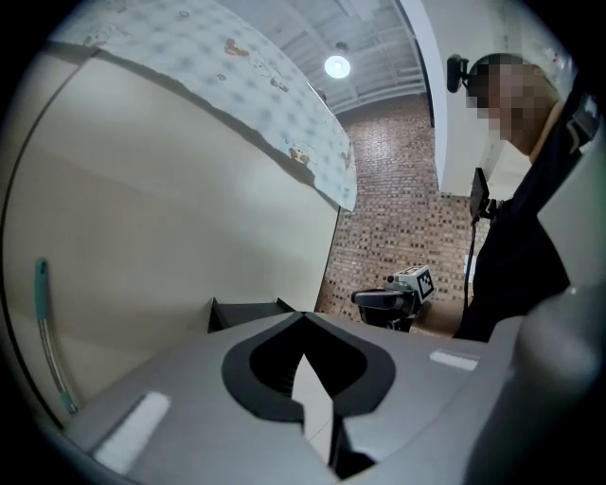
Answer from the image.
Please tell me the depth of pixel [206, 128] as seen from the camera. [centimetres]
About 19.7 cm
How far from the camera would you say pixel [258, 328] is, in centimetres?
About 7.8 cm
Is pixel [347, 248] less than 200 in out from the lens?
Yes
